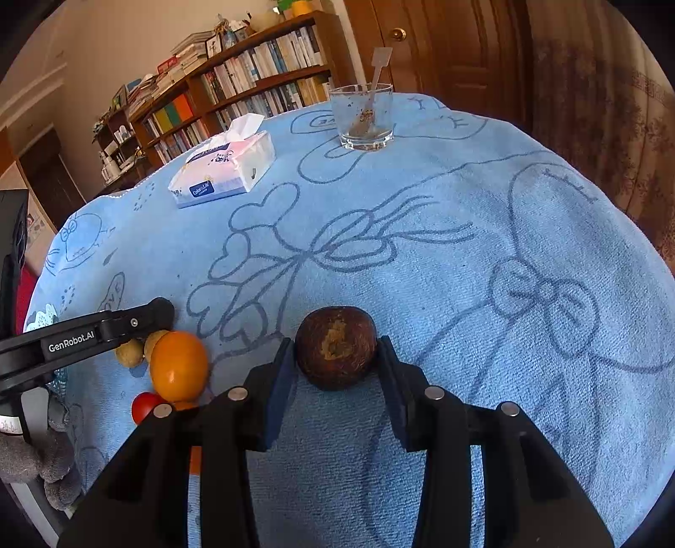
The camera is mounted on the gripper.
Query: Okay, the spot at (x=395, y=112) versus the packed wooden bookshelf near (x=236, y=88): which one's closer to the camera? Answer in JSON.
Result: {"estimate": "spot at (x=395, y=112)"}
Query: Find the distance between the spot at (x=317, y=220) and the camera. In cm, please. Answer in JSON.
Result: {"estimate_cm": 20.4}
Query: Give me the range from the camera to the spot at (x=249, y=412). In cm, please. Answer in JSON.
Result: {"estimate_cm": 7.1}
Query: Report the point-to-point distance between the packed wooden bookshelf near (x=236, y=88) and the spot at (x=482, y=367). In cm, please. Answer in JSON.
Result: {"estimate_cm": 150.9}
Query: Is the spot at (x=318, y=235) more remote from the camera than the spot at (x=239, y=393)? Answer in JSON.
Result: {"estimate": true}
Query: How far does the spot at (x=482, y=367) lie from the point of view of this shot? In cm, please. Answer in JSON.
Result: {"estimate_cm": 10.4}
